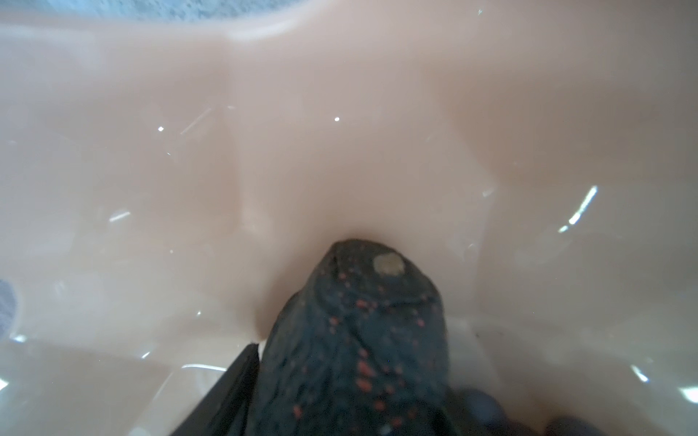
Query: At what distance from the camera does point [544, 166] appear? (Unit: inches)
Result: Point [544, 166] sits about 2.4 in away.
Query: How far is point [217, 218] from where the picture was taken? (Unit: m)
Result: Estimated at 0.072 m.
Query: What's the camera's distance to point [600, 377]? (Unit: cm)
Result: That's 8.1 cm.
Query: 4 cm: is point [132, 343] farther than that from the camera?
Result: Yes.
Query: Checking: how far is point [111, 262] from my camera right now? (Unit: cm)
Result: 7.2 cm or so.
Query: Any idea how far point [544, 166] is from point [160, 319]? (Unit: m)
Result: I'd say 0.119 m.
